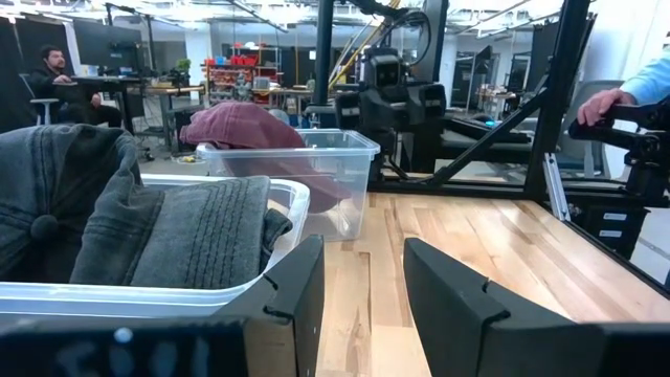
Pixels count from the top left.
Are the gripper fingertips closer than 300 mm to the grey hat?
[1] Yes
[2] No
1
